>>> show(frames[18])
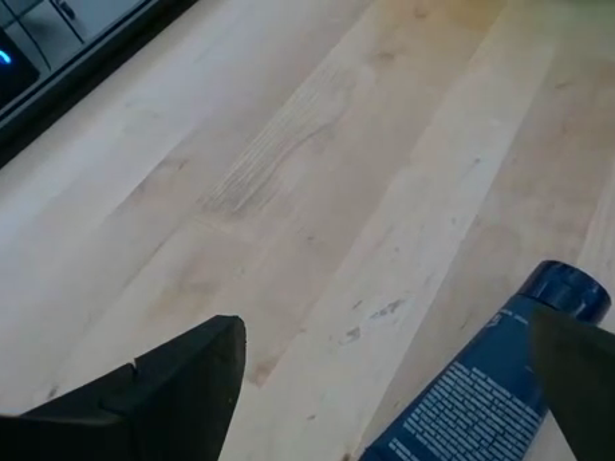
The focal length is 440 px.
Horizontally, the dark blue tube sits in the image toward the right.
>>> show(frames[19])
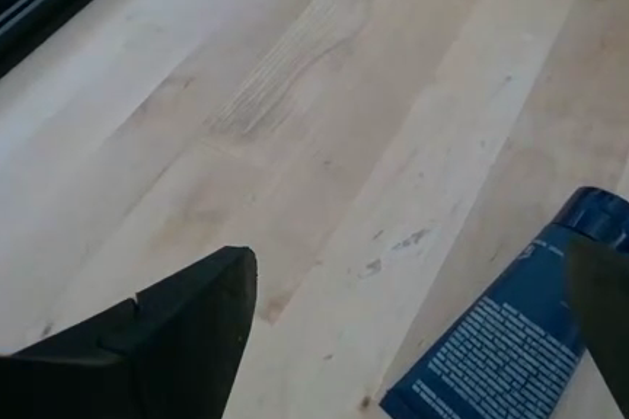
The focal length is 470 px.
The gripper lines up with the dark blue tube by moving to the right.
